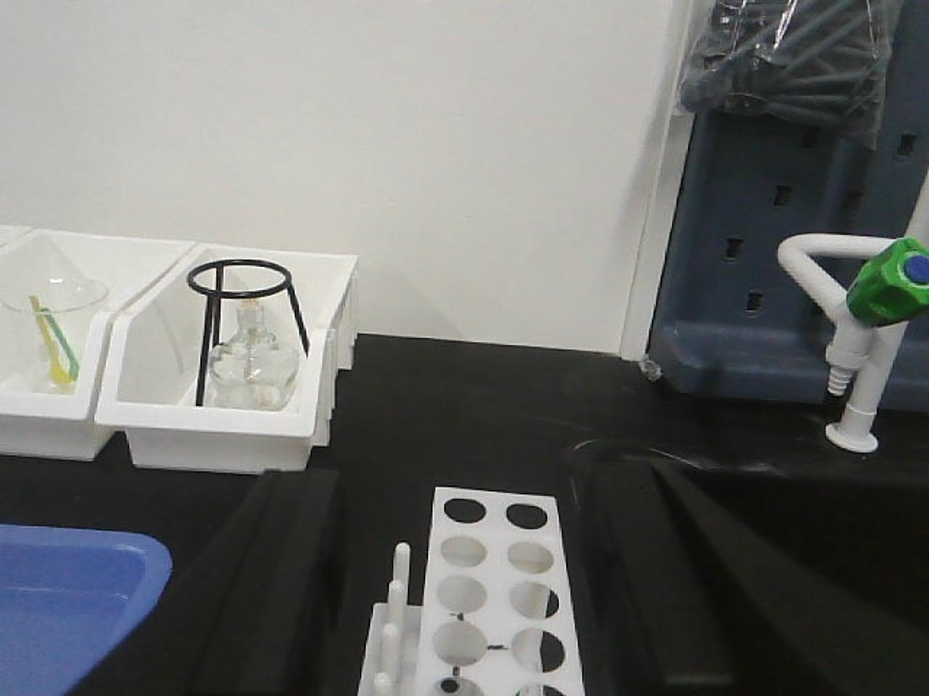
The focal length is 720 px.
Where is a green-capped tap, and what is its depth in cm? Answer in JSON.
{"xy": [889, 293], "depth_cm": 40.8}
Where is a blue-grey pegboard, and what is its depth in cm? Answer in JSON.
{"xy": [736, 332], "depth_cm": 74.9}
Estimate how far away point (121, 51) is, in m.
0.69
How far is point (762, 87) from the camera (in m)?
0.60
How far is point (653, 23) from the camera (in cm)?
66.8
